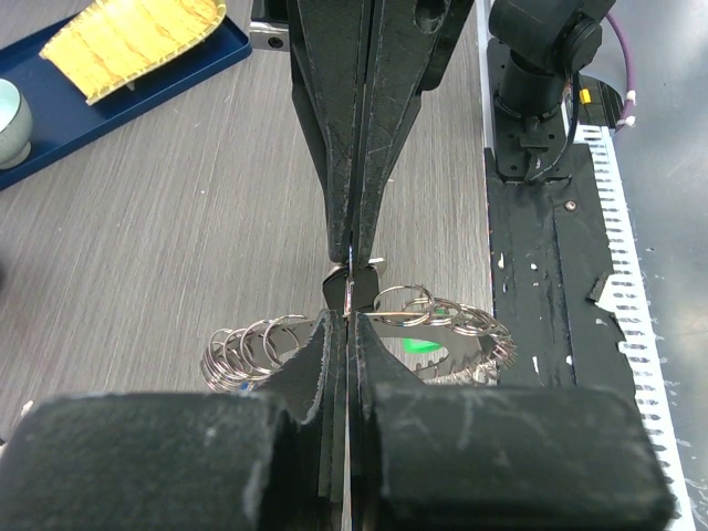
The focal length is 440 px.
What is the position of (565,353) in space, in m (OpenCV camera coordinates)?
(0.172, 0.070, 0.352)

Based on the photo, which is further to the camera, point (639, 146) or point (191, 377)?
point (639, 146)

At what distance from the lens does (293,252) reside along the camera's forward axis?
1.347ft

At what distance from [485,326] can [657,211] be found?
1.098 ft

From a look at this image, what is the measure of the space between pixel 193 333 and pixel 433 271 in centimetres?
22.1

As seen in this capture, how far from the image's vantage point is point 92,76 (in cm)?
50.3

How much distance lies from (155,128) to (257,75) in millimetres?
134

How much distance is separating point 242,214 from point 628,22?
497 millimetres

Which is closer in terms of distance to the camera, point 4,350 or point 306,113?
point 306,113

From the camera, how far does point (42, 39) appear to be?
0.569 meters

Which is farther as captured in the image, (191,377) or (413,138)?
(413,138)

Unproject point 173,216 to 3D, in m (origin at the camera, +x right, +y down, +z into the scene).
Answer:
(-0.185, -0.052, 0.439)

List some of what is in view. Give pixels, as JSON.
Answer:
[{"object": "green-capped key", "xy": [420, 344]}]

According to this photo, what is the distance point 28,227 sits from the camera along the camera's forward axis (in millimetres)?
448

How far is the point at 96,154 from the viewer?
0.483m

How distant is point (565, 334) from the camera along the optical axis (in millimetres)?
358

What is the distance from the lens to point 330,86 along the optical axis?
12.4cm

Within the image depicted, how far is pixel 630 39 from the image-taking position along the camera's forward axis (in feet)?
1.617
